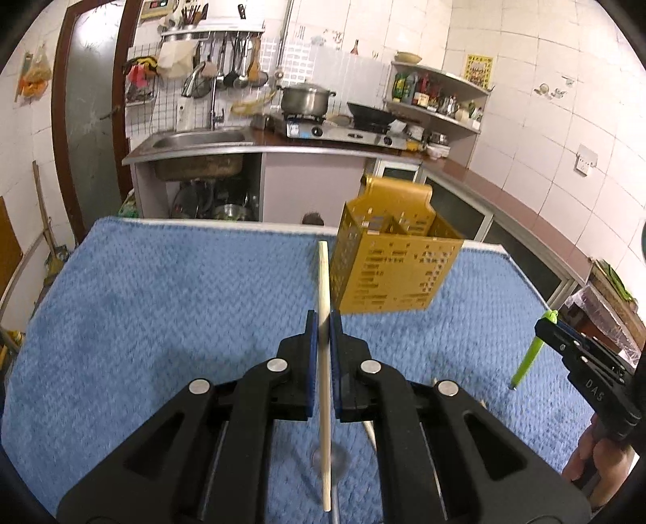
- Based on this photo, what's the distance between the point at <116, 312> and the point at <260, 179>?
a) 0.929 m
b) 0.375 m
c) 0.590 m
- a) 0.929 m
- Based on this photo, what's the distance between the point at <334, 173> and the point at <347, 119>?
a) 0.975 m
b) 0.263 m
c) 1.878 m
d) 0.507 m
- d) 0.507 m
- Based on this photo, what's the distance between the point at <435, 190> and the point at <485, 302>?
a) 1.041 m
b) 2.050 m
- a) 1.041 m
